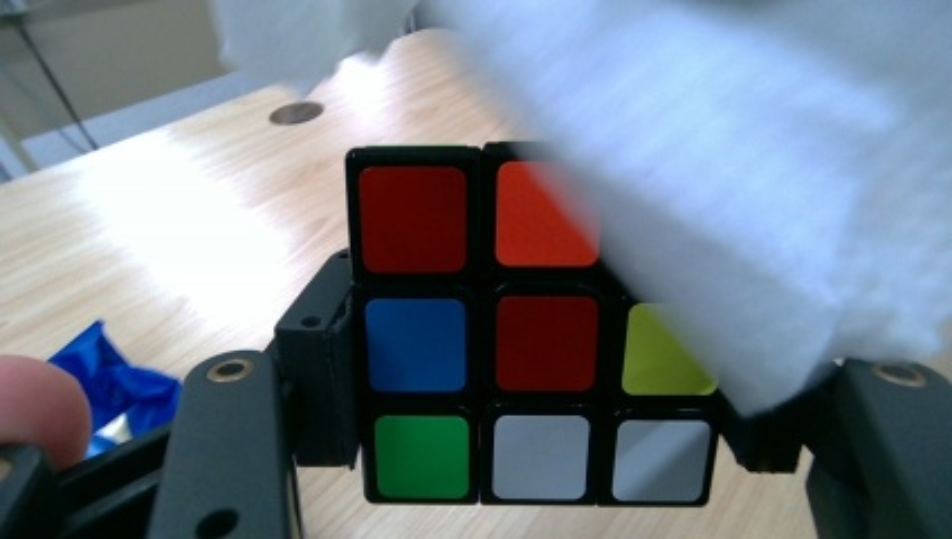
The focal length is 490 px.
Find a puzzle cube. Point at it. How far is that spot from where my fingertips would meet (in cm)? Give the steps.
Where the fingertips would meet: pixel (519, 278), depth: about 11.2 cm
Puzzle cube: pixel (528, 337), depth: about 7.7 cm
Ahead = object depth - fingertip depth = 7.7 - 11.2 = -3.5 cm
Right of the fingertips: about -0.1 cm
Down from the fingertips: about 0.9 cm
Total distance = sqrt(ahead^2 + right^2 + down^2) = sqrt((-3.5)^2 + (-0.1)^2 + 0.9^2) = 3.6 cm
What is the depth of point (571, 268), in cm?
7.6
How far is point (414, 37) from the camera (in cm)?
59.2
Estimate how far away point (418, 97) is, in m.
0.45
